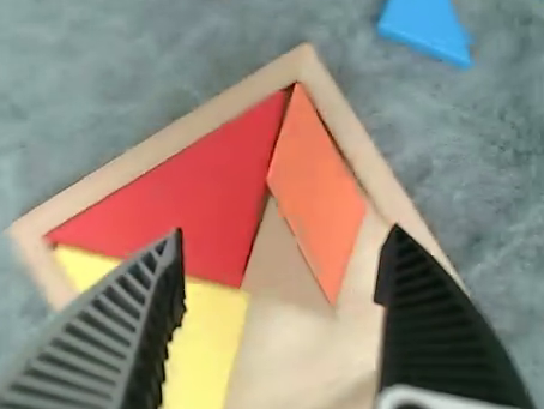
Q: What's the distance from my viewpoint to the point at column 533, row 46?
A: Maybe 18.9cm.
Q: Could you check if the point at column 361, row 289 is closer to the camera than 11cm? (yes/no)
A: No.
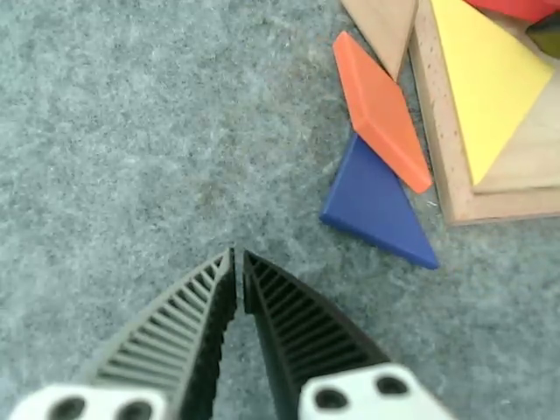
Q: What's the distance from my viewpoint to the point at column 531, row 335?
A: Maybe 14.7cm.
Q: Could you check if the point at column 37, row 100 is closer to the camera than 20cm? (yes/no)
A: Yes.
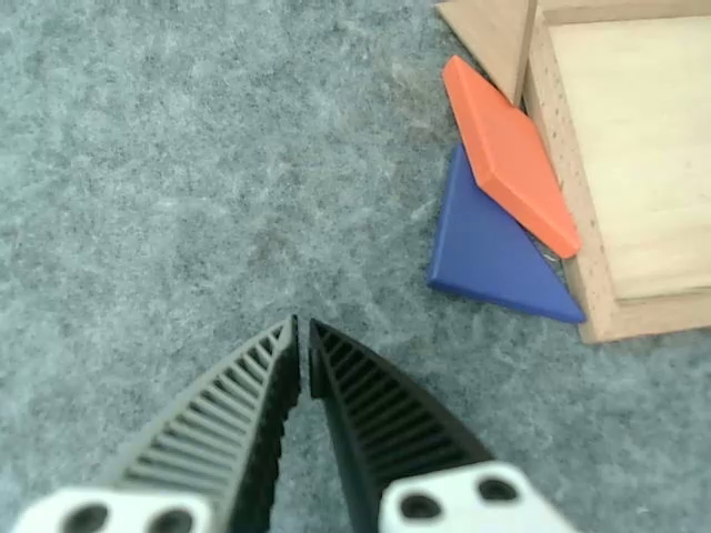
Q: What's the distance from my viewpoint to the point at column 700, row 253?
A: Maybe 15.5cm.
Q: Could you check if the point at column 406, row 110 is closer to the camera than 30cm? (yes/no)
A: Yes.
